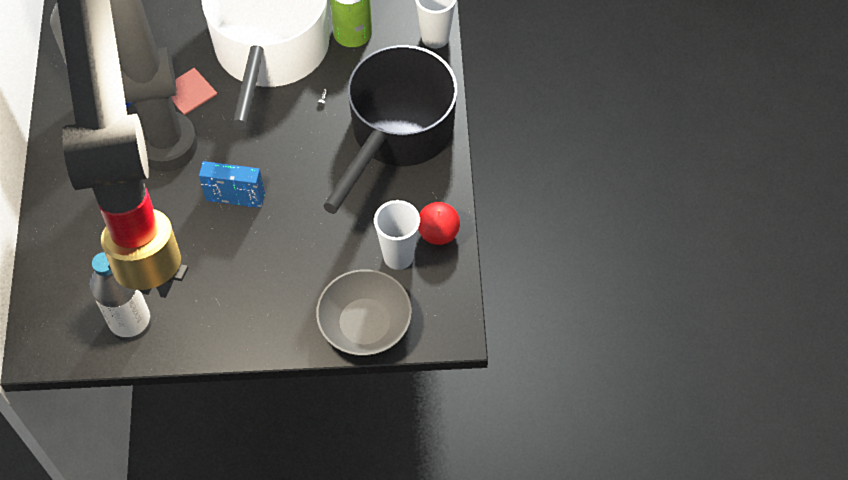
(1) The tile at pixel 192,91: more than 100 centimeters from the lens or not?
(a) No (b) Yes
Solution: (b) Yes
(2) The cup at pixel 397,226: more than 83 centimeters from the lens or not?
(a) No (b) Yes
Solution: (b) Yes
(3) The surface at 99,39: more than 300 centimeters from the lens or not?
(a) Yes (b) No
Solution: (b) No
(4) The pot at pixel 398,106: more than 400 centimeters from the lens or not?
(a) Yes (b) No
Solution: (b) No
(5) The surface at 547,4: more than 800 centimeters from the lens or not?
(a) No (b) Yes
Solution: (a) No
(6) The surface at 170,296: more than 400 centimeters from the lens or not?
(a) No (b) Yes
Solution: (a) No
